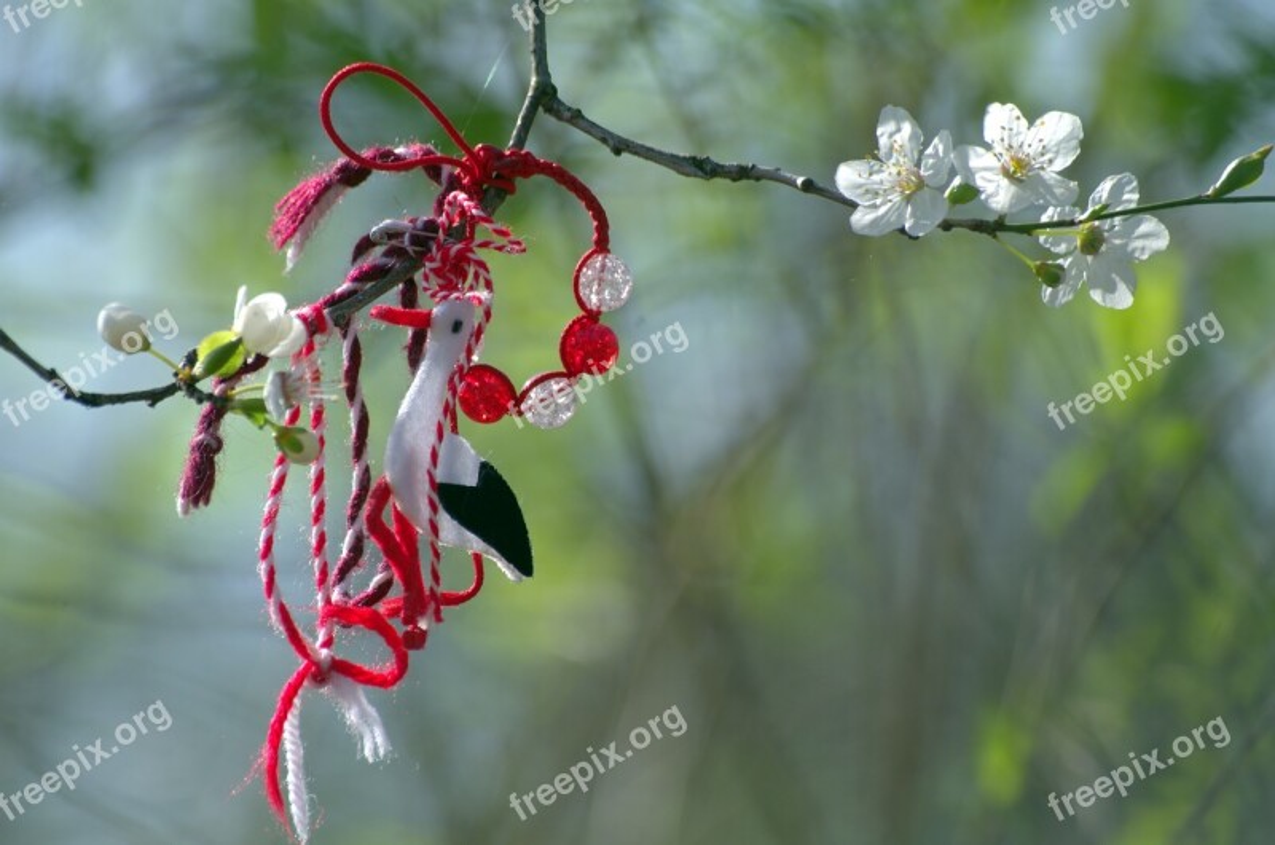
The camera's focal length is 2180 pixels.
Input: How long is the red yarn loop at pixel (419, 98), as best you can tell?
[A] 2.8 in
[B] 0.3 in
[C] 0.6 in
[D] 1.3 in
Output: [D]
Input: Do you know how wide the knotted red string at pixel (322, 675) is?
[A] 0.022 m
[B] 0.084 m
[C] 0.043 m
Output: [A]
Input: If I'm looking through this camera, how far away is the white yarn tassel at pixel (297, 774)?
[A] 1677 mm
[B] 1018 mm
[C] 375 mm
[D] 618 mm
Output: [C]
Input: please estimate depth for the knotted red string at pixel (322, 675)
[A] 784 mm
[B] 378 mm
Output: [B]
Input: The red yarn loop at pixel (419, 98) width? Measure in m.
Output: 0.017 m
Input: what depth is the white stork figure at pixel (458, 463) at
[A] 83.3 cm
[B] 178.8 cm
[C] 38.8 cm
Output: [C]
